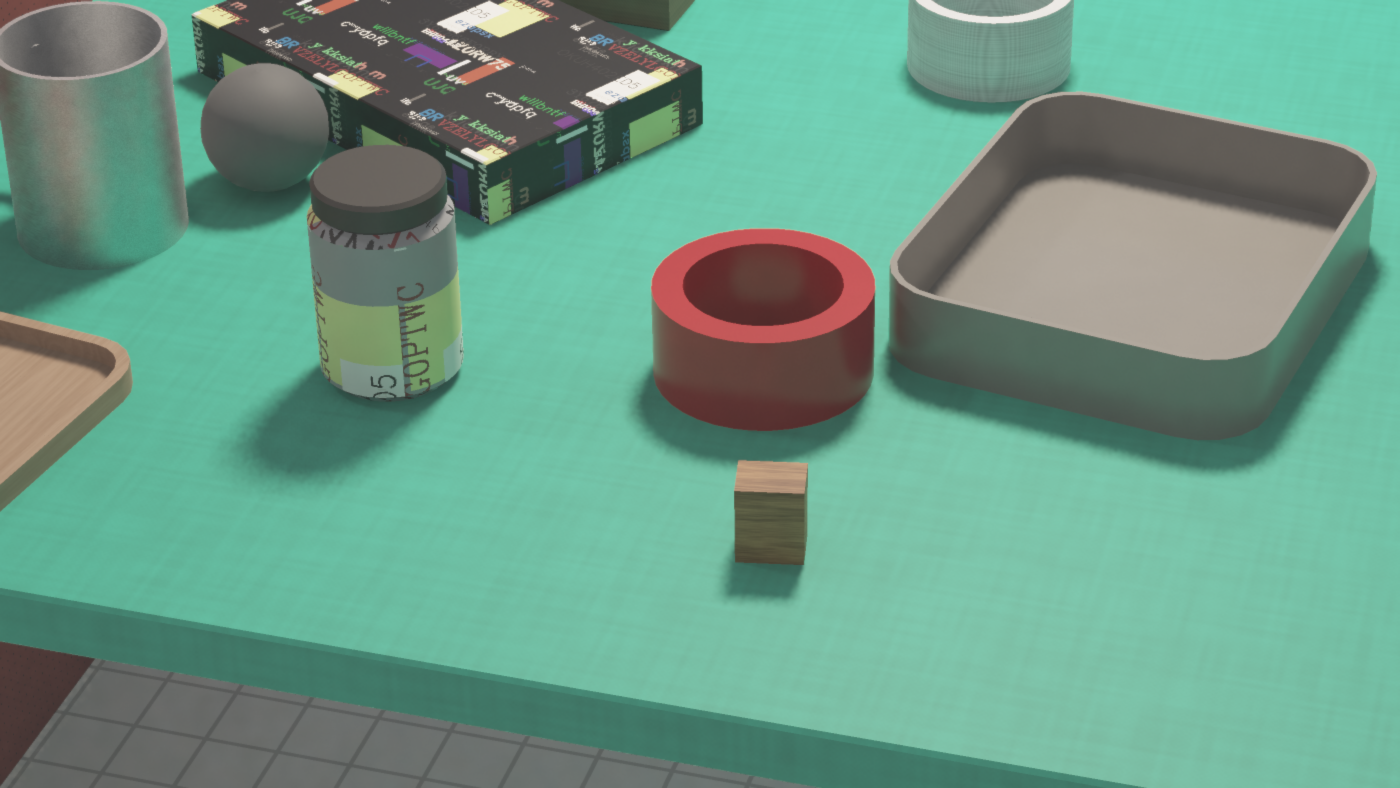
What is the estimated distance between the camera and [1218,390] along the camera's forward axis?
4.877 feet

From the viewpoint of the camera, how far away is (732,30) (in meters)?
1.86

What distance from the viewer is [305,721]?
2.51 metres

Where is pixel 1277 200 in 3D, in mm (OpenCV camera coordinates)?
(298, -100, 1678)

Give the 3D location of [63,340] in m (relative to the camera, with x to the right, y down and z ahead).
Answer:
(-0.307, -0.026, 1.570)

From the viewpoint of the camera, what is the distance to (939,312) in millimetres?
1528

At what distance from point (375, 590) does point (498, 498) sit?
8.5 centimetres

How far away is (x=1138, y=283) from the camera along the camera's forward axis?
1.61m

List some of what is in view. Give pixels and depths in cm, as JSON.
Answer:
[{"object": "mug", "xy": [91, 135], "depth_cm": 160.6}]

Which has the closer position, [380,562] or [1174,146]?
[380,562]

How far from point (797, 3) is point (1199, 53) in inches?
9.26

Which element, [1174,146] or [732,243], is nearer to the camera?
[732,243]

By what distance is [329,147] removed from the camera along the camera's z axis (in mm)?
1753

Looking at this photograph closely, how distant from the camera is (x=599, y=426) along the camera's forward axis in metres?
1.52

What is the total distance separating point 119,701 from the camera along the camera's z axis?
253.5 cm

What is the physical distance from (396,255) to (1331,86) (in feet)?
1.92

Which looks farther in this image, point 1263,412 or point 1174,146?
point 1174,146

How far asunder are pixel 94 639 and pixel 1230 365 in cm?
52.2
